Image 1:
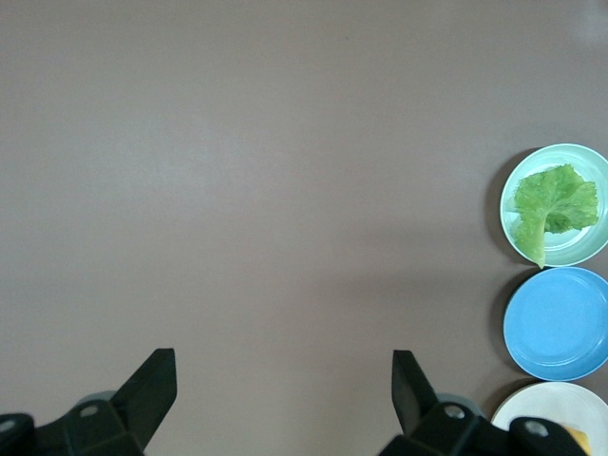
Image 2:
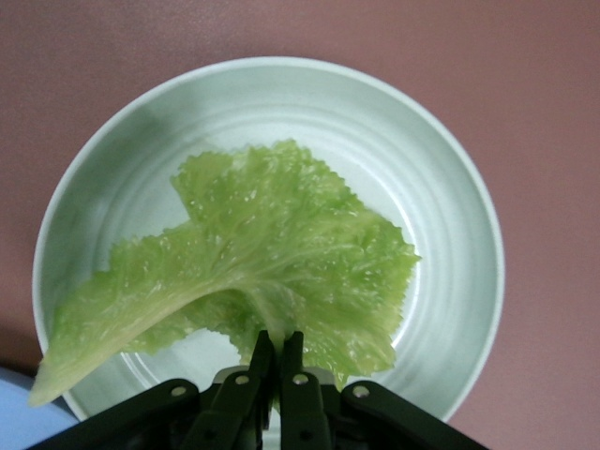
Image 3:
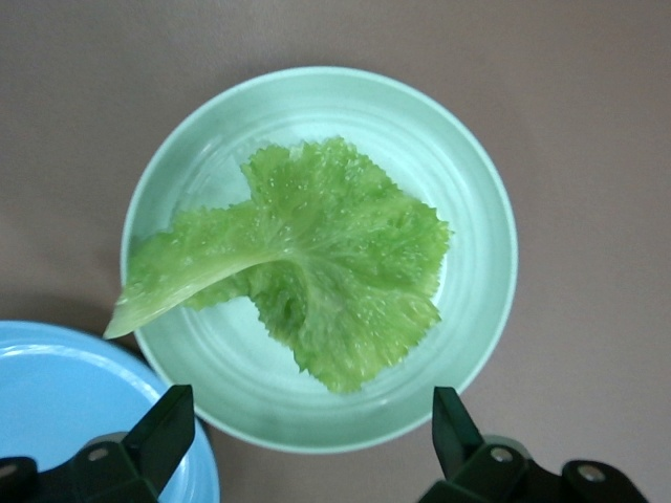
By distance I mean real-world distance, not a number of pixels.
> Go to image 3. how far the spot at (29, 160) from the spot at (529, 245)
That's roughly 27.3 centimeters.
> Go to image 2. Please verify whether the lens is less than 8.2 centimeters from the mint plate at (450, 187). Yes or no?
no
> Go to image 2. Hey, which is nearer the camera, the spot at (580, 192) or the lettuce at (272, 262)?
The lettuce at (272, 262) sits closer.
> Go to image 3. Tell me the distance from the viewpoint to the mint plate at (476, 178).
20.5 centimeters.
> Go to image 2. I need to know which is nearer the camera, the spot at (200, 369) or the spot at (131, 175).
the spot at (131, 175)
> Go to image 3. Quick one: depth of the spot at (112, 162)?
About 20.7 centimeters.
